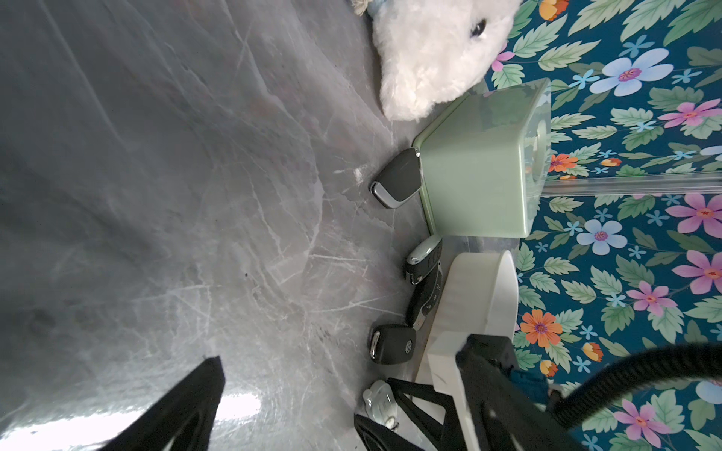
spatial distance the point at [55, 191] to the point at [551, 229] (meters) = 0.941
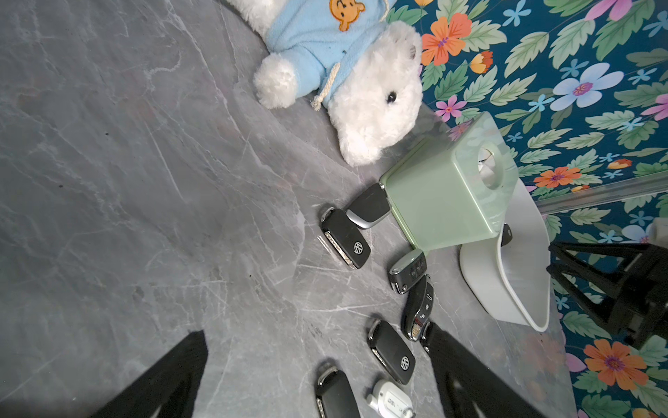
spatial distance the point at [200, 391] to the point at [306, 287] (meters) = 0.107
